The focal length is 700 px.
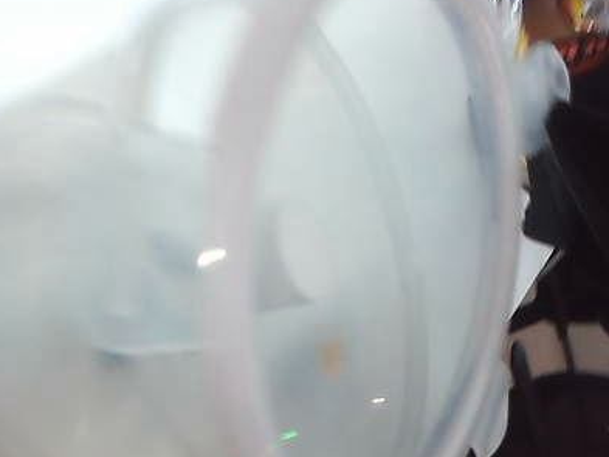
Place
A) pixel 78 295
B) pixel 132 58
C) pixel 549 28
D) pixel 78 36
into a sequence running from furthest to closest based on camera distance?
1. pixel 549 28
2. pixel 132 58
3. pixel 78 36
4. pixel 78 295

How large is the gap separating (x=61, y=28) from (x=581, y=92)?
543mm

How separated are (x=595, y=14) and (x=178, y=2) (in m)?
0.70

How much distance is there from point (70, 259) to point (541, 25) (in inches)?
30.27

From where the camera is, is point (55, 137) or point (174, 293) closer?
point (55, 137)

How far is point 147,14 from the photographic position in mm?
275

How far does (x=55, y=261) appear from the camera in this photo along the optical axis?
8.23 inches

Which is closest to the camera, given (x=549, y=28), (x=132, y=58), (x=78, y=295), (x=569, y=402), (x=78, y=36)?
(x=78, y=295)

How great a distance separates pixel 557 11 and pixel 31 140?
77.1cm

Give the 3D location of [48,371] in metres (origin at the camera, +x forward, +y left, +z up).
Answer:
(0.198, 0.073, -0.041)

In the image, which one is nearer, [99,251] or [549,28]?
[99,251]

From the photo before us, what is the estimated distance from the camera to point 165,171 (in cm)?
26.4

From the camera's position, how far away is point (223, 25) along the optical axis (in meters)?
0.32

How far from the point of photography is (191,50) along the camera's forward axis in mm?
297

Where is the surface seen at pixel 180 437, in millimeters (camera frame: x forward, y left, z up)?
(241, 43, -73)

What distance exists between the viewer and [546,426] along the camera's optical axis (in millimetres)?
1435

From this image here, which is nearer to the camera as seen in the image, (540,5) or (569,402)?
(540,5)

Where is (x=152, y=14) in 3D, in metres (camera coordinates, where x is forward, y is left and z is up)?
(0.278, 0.059, 0.082)

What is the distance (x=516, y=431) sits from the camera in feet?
4.67

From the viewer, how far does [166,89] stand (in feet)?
0.90

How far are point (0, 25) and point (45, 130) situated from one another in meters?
0.03

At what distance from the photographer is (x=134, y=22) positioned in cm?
26.6

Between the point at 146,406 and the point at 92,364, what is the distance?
27mm
